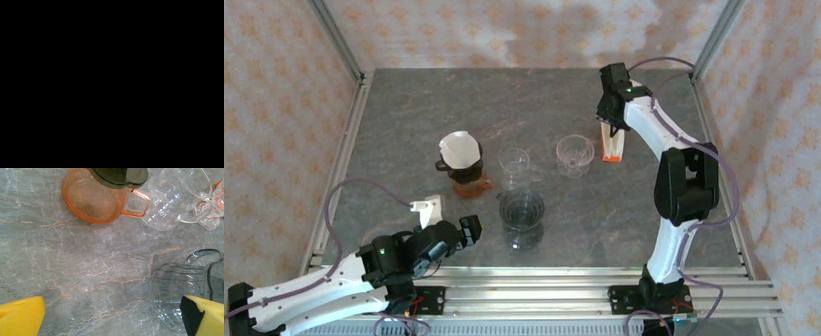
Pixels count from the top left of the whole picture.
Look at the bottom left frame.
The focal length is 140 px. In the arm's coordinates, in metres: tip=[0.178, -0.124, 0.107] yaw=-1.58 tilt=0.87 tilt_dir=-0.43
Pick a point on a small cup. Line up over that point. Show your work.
Small cup: at (168, 199)
Where the gripper would land: (79, 301)
Offset right in the image ≈ 0.130 m
Offset up in the image ≈ 0.164 m
Image right, in the arm's axes = (cos(yaw), sin(yaw)) = (cos(-1.58), sin(-1.58)) = (-0.009, -1.000)
Image up, in the arm's axes = (-sin(yaw), cos(yaw)) = (1.000, -0.009)
Move = offset right · image right + offset up · image up = 0.130 · (-0.009, -1.000) + 0.164 · (1.000, -0.009) = (0.163, -0.131) m
Goal = tip + move = (0.178, -0.124) + (0.163, -0.131) = (0.341, -0.255) m
Length of the move = √(0.163² + (-0.131)²) = 0.209 m
Already lined up (within 0.02 m)? 0.209 ≥ 0.02, so no
